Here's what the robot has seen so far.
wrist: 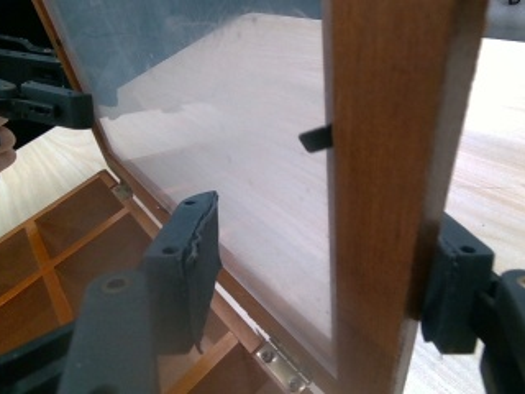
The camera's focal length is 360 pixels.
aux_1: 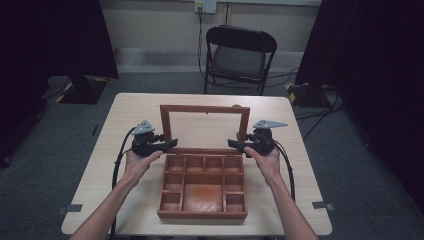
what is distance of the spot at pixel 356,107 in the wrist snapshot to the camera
54 mm, roughly.
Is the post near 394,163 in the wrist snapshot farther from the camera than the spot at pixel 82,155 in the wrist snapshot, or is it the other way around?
The spot at pixel 82,155 in the wrist snapshot is the farther one.
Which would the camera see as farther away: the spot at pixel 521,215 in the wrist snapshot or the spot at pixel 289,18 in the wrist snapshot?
It's the spot at pixel 521,215 in the wrist snapshot.
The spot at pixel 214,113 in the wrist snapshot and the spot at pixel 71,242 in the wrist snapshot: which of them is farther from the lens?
The spot at pixel 71,242 in the wrist snapshot is further away.
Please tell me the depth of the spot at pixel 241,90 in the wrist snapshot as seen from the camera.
About 83 mm.
